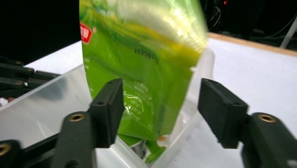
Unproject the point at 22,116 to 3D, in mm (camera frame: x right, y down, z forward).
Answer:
(-134, 34, 160)

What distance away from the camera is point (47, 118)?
17.9 centimetres

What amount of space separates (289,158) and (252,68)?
293mm

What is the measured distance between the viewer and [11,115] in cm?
15.4

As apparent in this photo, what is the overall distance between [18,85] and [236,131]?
0.688ft

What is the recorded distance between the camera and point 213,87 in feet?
0.287

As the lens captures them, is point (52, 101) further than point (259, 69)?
No

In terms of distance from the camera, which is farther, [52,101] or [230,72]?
[230,72]

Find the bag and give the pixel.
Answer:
(140, 63)

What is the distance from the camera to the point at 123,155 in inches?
7.46

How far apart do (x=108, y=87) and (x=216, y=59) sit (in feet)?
0.967

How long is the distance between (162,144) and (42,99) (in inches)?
5.60

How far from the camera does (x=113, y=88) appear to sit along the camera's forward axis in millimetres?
88

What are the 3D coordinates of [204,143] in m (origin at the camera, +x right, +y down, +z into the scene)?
(0.072, 0.076, 0.195)

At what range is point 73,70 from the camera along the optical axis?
7.29 inches

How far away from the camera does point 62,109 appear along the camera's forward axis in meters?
0.188

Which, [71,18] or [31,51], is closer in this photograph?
[31,51]

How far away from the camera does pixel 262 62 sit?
11.87 inches

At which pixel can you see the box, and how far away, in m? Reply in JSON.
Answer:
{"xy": [36, 115], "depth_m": 0.170}
